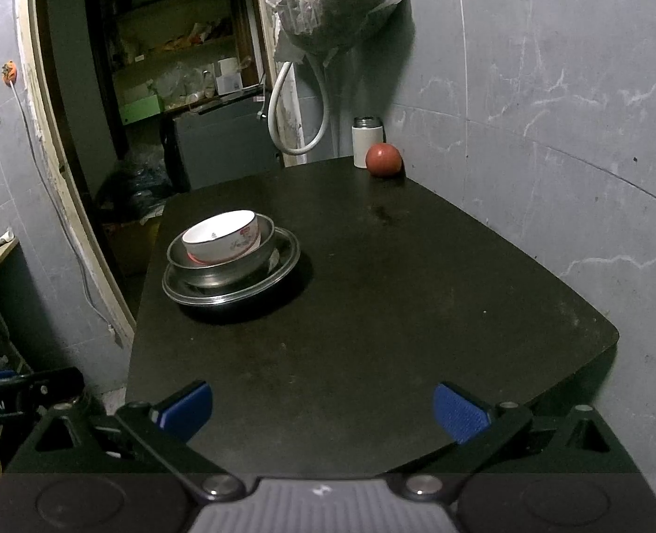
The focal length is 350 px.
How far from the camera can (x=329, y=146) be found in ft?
3.390

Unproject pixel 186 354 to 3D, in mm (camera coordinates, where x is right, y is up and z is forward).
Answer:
(-140, -85, 314)

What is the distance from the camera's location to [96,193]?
165.9 cm

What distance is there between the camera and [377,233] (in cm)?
47.8

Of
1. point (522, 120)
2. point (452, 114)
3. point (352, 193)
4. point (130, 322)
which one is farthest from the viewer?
point (130, 322)

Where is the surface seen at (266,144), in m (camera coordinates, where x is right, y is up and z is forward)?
(-0.246, 0.500, 1.335)

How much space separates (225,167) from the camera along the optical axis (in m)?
1.329

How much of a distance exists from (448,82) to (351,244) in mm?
297

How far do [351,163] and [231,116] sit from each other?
0.712 metres

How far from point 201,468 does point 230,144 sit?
1.379 metres

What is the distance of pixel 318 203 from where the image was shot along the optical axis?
1.926 feet

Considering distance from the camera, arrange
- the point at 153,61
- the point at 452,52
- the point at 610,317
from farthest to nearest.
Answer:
the point at 153,61
the point at 452,52
the point at 610,317

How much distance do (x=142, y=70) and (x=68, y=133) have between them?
115.0 centimetres

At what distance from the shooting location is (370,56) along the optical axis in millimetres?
652

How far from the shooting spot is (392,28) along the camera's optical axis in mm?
531

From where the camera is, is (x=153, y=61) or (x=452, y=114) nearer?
(x=452, y=114)

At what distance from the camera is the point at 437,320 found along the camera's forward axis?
1.051ft

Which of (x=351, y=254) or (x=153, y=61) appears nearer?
(x=351, y=254)

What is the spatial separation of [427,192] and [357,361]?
401 mm

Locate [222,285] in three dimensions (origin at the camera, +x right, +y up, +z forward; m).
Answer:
(-0.111, -0.018, 0.351)

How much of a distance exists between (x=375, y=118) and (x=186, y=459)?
0.739 meters

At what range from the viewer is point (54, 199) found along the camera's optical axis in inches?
31.82

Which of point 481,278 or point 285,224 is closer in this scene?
point 481,278
